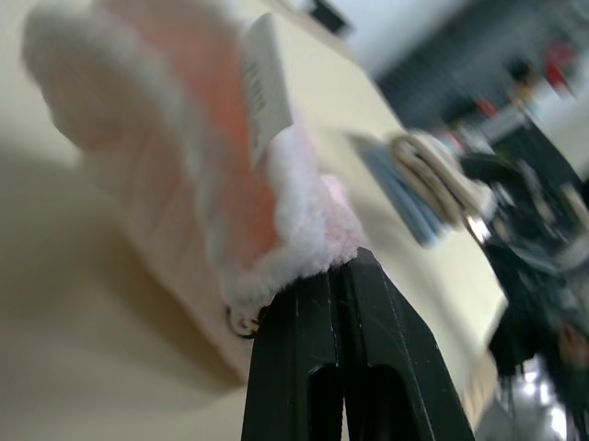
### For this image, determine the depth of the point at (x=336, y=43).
It's 81.3cm away.

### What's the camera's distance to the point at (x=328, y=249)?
Its depth is about 6.8cm.

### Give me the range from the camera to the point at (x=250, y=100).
About 7.9cm from the camera.

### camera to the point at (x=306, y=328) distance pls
It's about 6.1cm away.

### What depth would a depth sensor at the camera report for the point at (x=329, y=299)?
Maybe 6.5cm.

